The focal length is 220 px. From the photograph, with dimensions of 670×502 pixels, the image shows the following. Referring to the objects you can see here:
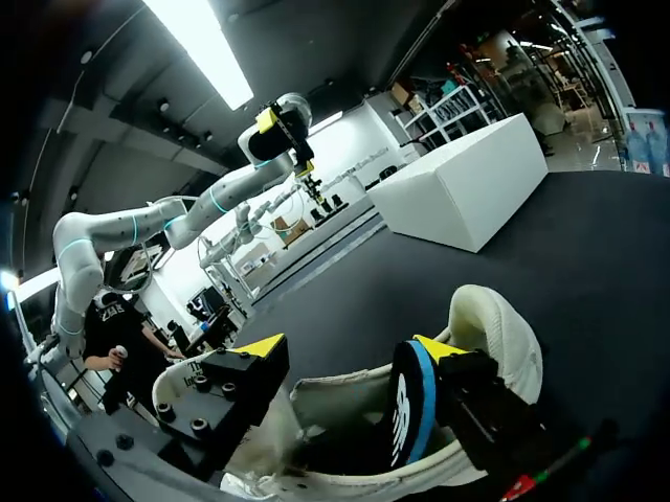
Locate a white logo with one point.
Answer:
(400,420)

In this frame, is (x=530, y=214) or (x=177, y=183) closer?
(x=530, y=214)

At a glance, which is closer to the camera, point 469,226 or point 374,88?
point 469,226

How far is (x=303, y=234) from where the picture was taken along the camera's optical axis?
4.37 meters

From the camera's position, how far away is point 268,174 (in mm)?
526

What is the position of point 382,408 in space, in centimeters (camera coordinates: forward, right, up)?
(13.3, 2.3, -11.1)

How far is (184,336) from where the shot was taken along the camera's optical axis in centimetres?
277.8

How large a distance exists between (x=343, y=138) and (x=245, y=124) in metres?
2.16

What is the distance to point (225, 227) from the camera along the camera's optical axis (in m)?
4.24

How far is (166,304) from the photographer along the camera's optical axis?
406.5cm

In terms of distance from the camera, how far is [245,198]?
0.57 meters

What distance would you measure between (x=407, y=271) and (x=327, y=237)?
39.95 inches

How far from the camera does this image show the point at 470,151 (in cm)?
25.6

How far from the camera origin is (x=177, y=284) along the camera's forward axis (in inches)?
170.90

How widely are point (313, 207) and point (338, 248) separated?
3.49 m

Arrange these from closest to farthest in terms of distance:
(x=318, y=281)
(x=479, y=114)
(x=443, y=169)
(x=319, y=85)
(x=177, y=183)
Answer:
(x=443, y=169) < (x=318, y=281) < (x=479, y=114) < (x=177, y=183) < (x=319, y=85)

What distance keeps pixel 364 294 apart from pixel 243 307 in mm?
1857

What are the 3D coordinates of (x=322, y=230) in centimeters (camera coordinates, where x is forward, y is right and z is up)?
(190.6, -24.3, 23.5)
